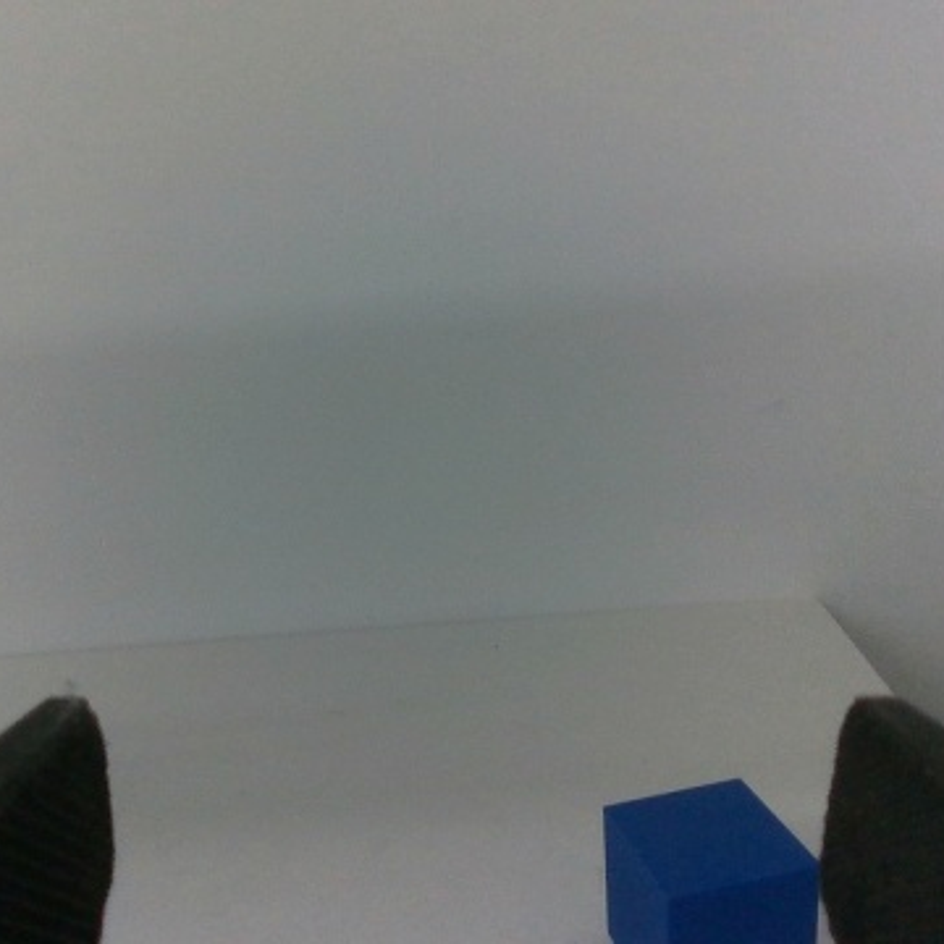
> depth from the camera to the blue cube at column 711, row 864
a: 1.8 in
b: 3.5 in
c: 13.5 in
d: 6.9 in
c
